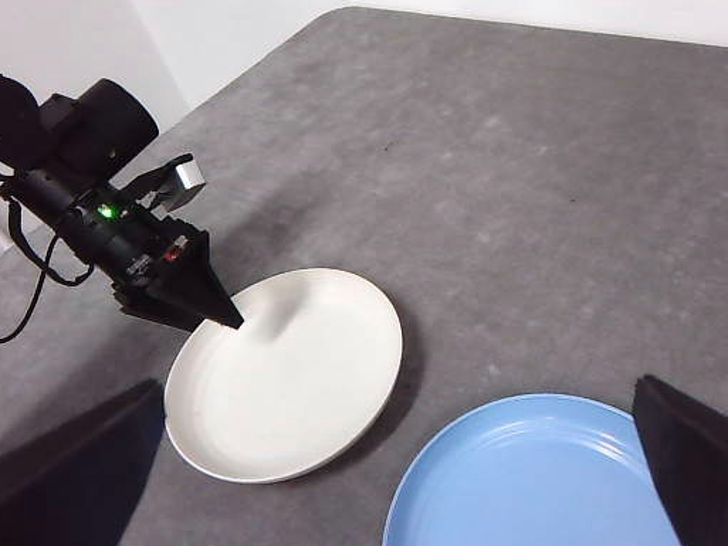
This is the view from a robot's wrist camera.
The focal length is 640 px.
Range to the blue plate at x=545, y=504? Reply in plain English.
Looks like 41.0cm.
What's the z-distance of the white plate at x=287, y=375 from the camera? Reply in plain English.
Estimated at 53.2cm.
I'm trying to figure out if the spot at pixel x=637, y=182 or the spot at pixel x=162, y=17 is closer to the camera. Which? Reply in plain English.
Pretty sure it's the spot at pixel x=637, y=182.
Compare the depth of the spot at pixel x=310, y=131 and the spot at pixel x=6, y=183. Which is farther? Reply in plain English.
The spot at pixel x=310, y=131, it's more distant.
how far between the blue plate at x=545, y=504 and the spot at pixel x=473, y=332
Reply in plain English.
~14.9cm
